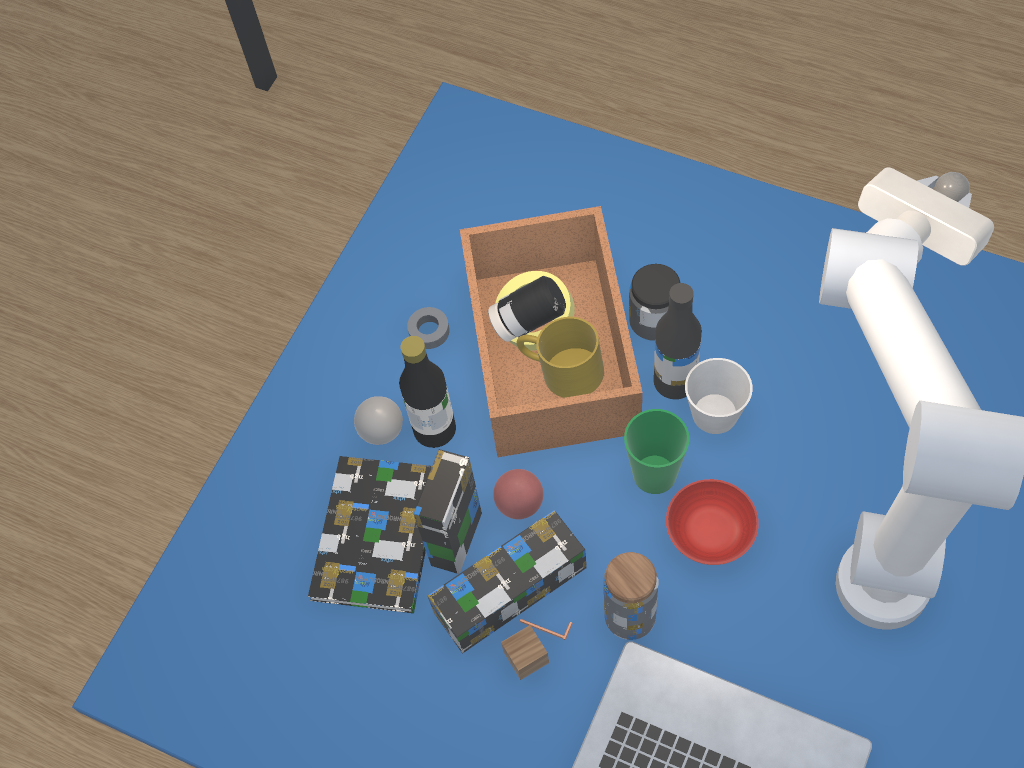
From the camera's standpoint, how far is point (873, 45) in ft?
9.879

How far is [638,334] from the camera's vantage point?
1954 millimetres

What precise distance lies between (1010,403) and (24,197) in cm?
209.6

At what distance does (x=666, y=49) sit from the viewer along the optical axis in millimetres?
3046

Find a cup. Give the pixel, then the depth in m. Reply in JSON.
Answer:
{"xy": [656, 447], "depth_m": 1.852}

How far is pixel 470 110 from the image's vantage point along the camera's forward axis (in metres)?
2.177

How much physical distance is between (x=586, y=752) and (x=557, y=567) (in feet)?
0.747

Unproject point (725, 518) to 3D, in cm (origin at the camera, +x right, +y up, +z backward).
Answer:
(28.2, -17.8, -182.0)

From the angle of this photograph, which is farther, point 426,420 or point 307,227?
point 307,227

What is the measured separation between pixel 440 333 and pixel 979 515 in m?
0.771

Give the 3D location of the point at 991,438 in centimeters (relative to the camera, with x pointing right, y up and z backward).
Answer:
(44.1, -5.0, -126.7)

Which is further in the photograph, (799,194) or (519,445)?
(799,194)

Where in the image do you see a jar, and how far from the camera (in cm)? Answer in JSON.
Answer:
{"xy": [630, 595], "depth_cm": 162.5}

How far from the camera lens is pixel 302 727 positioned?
173.2cm

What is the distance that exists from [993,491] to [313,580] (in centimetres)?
89.8

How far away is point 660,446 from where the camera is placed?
6.063ft

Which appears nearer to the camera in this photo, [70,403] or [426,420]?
[426,420]

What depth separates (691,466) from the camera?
6.111 ft

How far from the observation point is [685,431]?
1.765 metres
